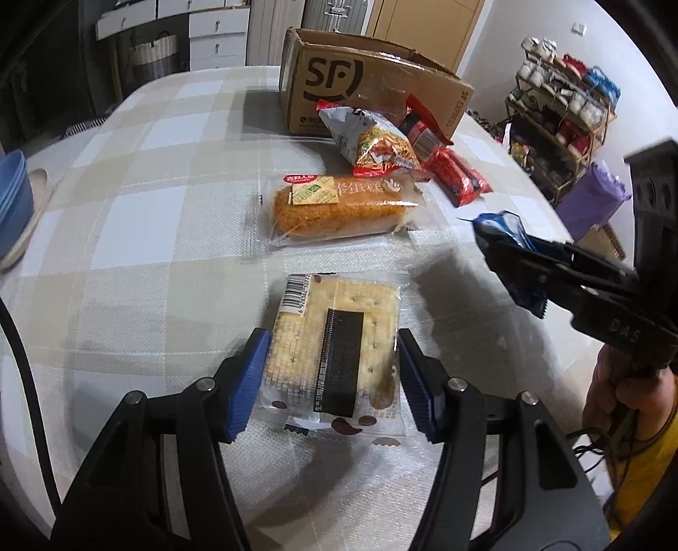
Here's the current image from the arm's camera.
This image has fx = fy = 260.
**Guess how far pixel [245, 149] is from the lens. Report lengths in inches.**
8.6 in.

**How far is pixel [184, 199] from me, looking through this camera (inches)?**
6.8 in.

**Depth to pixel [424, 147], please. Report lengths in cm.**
21.1 cm.

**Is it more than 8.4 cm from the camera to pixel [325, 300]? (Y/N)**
Y.

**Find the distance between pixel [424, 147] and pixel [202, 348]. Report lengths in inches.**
9.2 in.

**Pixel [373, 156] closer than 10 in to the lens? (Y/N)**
Y.

